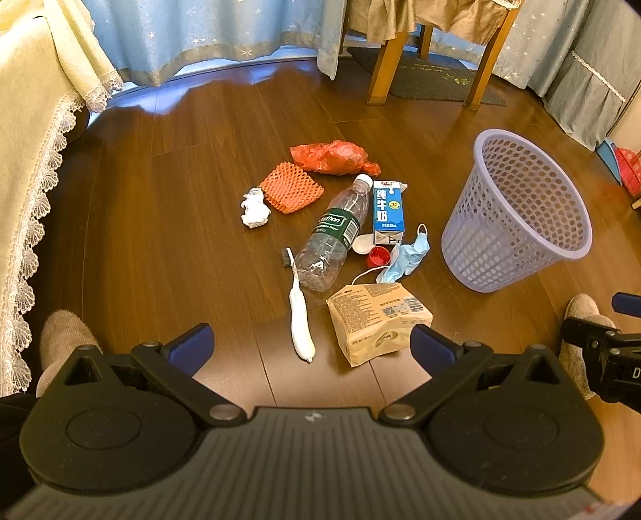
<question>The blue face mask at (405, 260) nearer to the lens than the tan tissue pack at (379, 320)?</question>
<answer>No.</answer>
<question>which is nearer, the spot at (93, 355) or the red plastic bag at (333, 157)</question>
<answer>The spot at (93, 355).</answer>
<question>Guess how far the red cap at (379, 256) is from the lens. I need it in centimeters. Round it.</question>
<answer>Around 48 centimeters.</answer>
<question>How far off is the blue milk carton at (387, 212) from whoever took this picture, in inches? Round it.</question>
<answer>Around 19 inches.</answer>
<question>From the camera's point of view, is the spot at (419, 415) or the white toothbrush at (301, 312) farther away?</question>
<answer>The white toothbrush at (301, 312).</answer>
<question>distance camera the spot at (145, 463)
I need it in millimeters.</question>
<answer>Around 37 millimeters.</answer>
